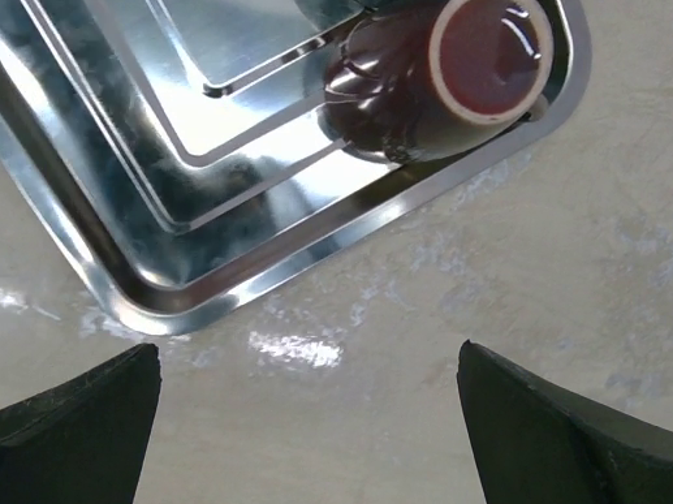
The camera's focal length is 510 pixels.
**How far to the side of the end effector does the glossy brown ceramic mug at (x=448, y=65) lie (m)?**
0.042 m right

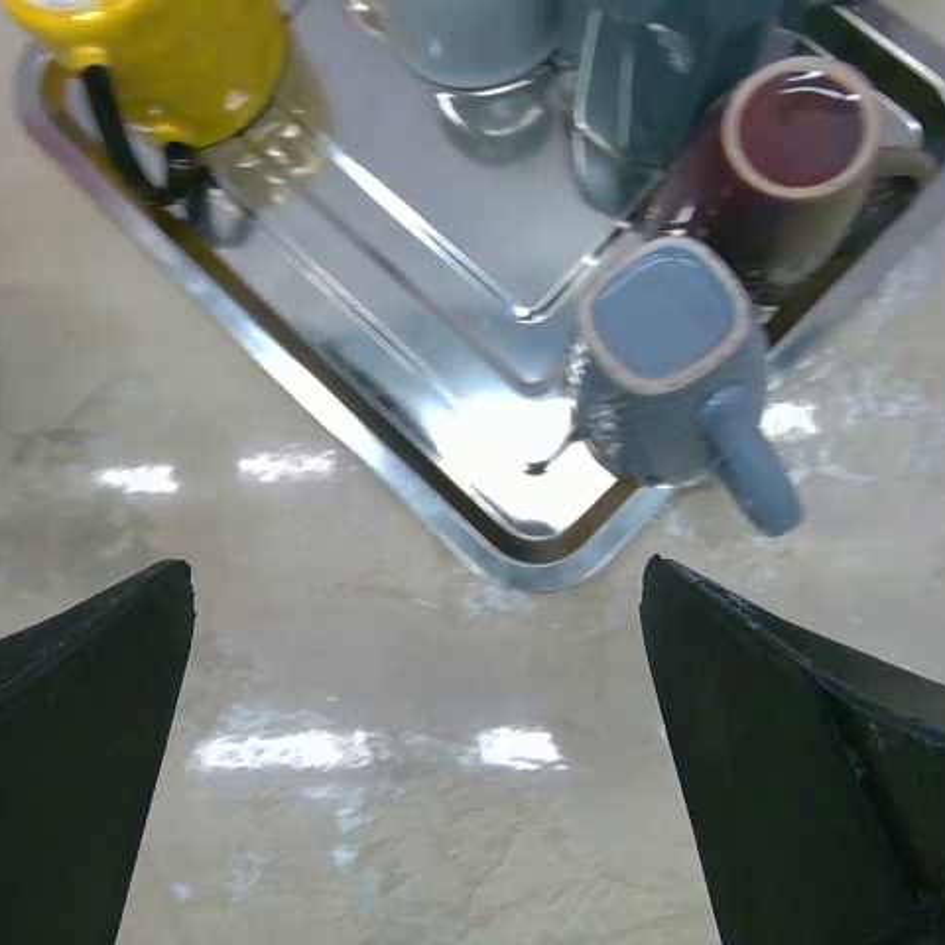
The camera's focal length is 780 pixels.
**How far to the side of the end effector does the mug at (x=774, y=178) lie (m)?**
0.101 m right

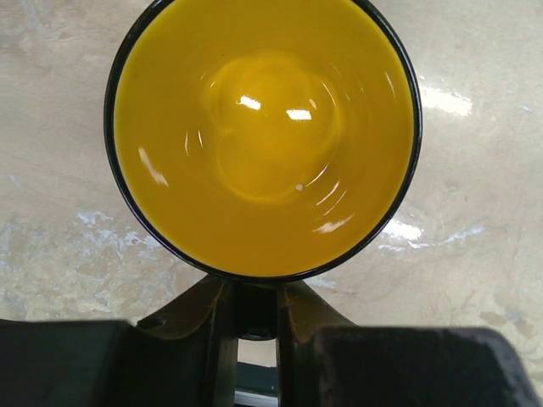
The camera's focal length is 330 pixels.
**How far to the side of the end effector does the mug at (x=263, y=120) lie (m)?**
0.003 m right

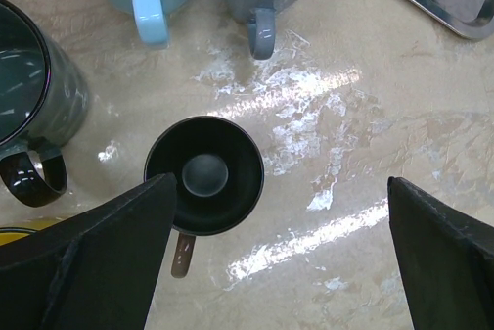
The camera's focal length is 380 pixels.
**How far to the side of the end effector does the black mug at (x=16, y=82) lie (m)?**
0.193 m left

